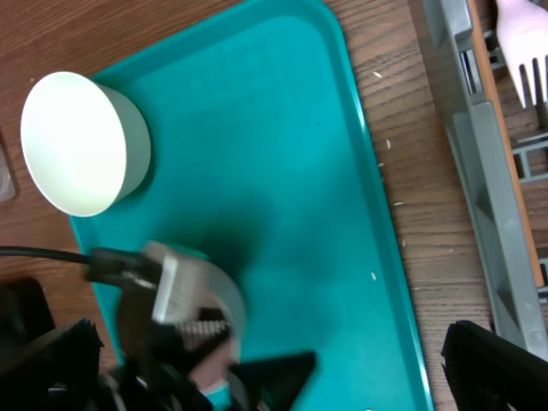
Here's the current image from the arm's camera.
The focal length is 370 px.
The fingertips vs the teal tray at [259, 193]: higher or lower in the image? Lower
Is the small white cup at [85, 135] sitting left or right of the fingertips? Left
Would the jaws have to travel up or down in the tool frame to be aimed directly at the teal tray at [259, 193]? Down
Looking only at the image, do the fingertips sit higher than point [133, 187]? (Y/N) N
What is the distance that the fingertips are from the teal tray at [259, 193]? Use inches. 8.5 in
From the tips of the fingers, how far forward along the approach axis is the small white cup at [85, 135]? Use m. 0.271 m
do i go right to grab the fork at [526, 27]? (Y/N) Y
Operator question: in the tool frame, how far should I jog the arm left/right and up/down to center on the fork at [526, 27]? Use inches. Right 5.2 in / up 3.0 in
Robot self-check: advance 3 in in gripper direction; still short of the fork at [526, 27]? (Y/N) Y
